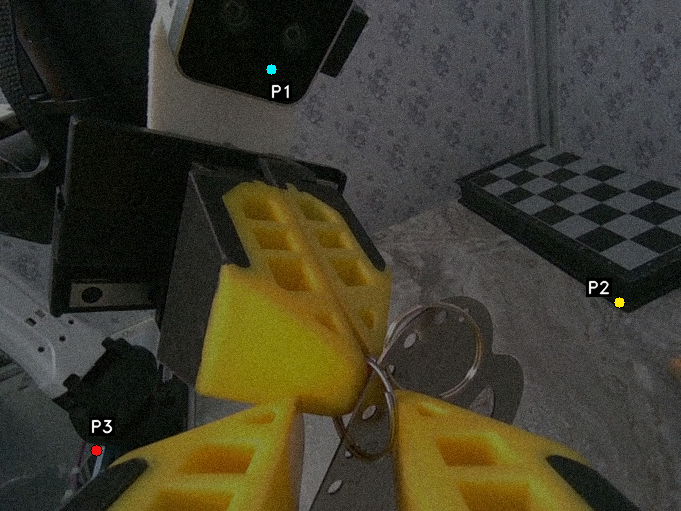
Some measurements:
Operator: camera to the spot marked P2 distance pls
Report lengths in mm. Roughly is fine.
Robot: ~454 mm.
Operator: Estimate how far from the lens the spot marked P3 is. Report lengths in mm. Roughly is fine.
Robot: ~515 mm.
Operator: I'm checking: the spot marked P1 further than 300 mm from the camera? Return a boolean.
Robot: False
